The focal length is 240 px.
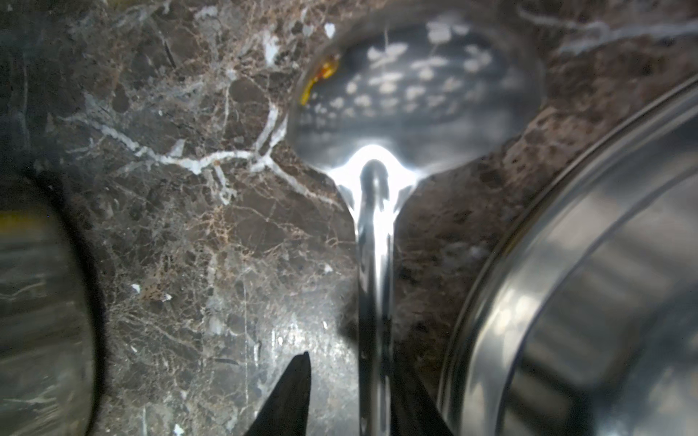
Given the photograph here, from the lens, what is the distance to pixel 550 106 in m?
0.082

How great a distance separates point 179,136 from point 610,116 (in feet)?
0.622

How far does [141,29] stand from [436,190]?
189 mm

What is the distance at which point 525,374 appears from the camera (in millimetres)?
88

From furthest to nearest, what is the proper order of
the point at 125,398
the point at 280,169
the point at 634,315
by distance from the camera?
the point at 125,398 → the point at 280,169 → the point at 634,315

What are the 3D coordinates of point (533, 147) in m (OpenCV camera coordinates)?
(0.065, -0.025, 0.085)

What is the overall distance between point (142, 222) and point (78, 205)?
0.224 ft

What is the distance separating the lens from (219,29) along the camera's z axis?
0.126 meters

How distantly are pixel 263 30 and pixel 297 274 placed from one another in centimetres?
11.1

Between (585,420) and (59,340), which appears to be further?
(59,340)

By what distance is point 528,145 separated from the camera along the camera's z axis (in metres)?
0.085

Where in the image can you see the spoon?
[373, 246]

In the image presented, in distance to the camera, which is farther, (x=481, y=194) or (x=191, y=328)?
(x=191, y=328)

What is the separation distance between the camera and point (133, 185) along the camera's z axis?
0.155 metres

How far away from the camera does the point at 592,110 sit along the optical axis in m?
0.079

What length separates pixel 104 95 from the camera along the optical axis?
159 millimetres

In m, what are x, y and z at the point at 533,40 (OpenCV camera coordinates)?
(0.064, -0.058, 0.083)

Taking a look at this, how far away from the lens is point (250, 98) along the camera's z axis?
12.2 cm
